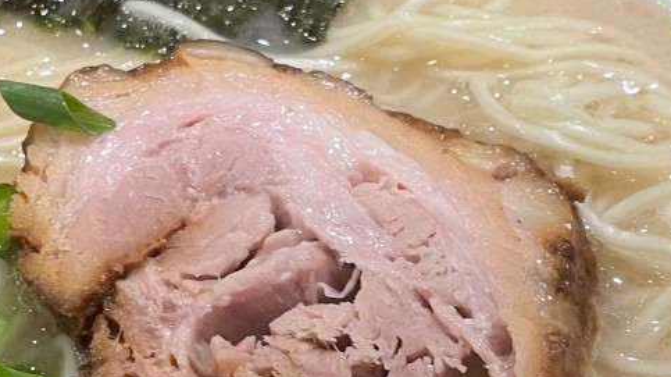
viewer distance to the chashu pork slice at <300, 269>: 25.0 cm
